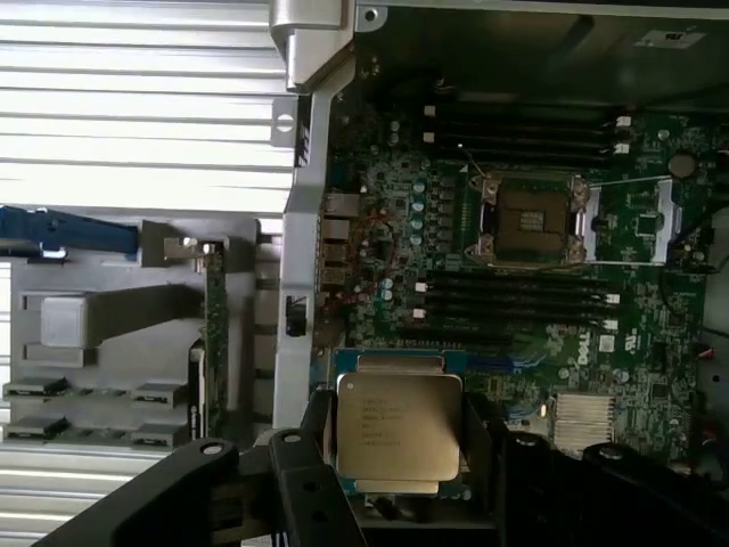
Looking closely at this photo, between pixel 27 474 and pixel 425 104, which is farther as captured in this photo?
pixel 27 474

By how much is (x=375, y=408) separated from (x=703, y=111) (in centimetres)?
38.2

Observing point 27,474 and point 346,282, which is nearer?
point 346,282

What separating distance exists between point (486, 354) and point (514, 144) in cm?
17.3

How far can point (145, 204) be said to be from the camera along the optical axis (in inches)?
15.29

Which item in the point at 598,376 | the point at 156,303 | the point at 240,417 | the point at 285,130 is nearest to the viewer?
the point at 285,130

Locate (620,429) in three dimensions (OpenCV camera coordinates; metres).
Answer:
(0.212, 0.124, 0.368)

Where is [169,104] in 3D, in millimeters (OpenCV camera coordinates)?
(-167, -150, 383)

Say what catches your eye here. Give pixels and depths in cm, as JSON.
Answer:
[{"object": "cpu", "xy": [400, 429], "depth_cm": 13.4}, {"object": "empty socket", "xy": [532, 220], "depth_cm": 36.0}]

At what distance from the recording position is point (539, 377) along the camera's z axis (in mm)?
368

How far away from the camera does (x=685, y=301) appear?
361 mm

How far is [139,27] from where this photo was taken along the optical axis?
14.98 inches

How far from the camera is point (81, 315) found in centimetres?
24.5

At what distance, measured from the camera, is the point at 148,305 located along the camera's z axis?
32.7 centimetres

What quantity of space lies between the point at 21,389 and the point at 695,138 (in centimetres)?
58.7

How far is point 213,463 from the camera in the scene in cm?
9.1

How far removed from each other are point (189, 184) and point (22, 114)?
0.162m

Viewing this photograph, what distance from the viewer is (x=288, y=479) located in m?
0.084
